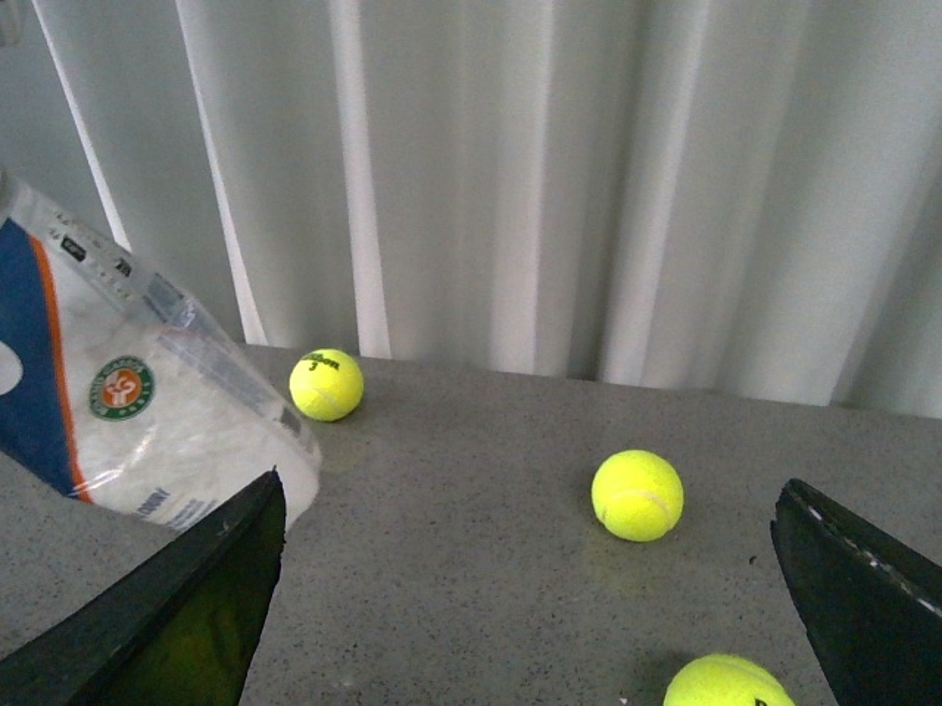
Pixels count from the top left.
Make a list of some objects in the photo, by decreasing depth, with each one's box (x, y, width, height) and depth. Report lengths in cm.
1. yellow tennis ball: [288, 349, 76, 73]; 54.8 cm
2. white curtain: [0, 0, 942, 416]; 53.5 cm
3. yellow tennis ball: [592, 450, 92, 91]; 42.1 cm

